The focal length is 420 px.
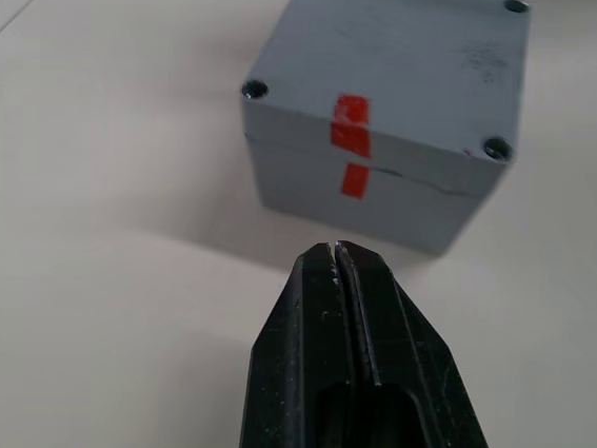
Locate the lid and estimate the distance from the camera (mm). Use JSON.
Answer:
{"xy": [409, 65], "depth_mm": 116}

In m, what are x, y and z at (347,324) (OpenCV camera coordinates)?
(0.008, 0.016, 0.066)

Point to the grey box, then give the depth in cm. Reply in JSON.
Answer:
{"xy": [409, 197], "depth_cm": 12.5}

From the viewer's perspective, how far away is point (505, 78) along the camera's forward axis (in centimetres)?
11.6

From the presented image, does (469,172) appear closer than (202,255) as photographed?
Yes

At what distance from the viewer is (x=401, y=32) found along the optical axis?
0.124 metres

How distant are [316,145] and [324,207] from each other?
0.030 m

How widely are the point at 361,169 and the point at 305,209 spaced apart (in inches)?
1.28

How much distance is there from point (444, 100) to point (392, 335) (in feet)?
0.240

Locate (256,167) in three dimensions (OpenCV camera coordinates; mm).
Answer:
(-14, -19, 136)

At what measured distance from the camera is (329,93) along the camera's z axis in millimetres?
111

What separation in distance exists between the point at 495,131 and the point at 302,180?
2.28 inches

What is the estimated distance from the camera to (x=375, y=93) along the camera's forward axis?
111 mm

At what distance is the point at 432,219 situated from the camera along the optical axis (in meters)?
0.131

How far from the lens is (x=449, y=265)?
13.8 centimetres

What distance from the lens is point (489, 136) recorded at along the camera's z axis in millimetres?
105

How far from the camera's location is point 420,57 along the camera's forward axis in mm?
118

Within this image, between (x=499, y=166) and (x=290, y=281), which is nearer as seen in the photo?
(x=290, y=281)
